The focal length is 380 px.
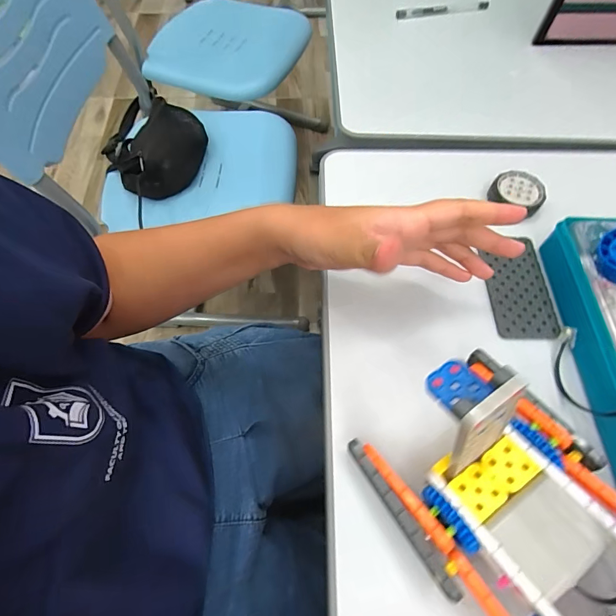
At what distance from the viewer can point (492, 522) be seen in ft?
0.700

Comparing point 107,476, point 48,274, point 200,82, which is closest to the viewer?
point 48,274

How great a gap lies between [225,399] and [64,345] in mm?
249

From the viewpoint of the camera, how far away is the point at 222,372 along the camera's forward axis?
17.70 inches

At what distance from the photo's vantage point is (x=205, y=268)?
302 mm

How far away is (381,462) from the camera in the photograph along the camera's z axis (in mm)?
247

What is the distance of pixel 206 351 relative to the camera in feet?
1.542

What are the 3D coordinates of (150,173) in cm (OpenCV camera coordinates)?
(-29.4, -25.0, 69.9)

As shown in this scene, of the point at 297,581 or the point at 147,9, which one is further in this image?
the point at 147,9

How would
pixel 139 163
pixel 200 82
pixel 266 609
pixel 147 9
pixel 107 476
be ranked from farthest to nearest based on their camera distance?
pixel 147 9 → pixel 200 82 → pixel 139 163 → pixel 266 609 → pixel 107 476

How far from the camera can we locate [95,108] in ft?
4.467

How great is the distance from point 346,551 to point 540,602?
106 millimetres

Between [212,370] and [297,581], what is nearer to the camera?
[297,581]

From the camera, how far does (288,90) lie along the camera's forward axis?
137.3 centimetres

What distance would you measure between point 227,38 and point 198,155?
1.588 feet

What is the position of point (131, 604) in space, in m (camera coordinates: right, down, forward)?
(-0.103, 0.173, 0.220)

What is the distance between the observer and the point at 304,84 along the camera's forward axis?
1.602 metres

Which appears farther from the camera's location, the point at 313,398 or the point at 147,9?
the point at 147,9

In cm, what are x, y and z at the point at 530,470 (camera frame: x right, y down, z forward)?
(13.3, 9.7, 22.4)

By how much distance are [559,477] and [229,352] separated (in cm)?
35.6

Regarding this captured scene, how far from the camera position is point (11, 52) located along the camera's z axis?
21.55 inches

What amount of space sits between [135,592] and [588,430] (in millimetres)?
320

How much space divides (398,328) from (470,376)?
0.117 metres
